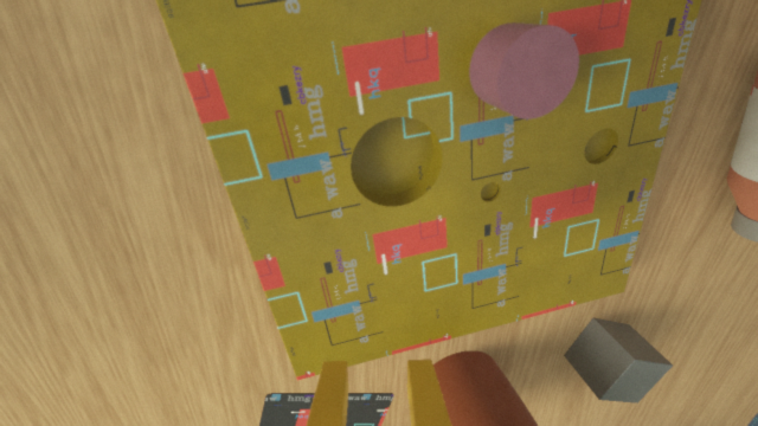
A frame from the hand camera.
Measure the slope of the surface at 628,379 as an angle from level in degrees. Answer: 1
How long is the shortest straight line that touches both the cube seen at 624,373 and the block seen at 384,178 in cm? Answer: 4.3
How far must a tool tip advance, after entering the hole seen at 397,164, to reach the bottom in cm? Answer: 1.2
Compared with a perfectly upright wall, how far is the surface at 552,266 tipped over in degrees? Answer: 90
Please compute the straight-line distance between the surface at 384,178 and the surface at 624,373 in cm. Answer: 20.6
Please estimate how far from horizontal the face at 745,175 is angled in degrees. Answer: 82
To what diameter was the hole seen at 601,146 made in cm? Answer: 1.7
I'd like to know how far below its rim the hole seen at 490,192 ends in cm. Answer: 0.3
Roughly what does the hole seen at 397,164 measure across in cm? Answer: 3.9
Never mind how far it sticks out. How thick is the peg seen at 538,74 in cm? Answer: 3.0
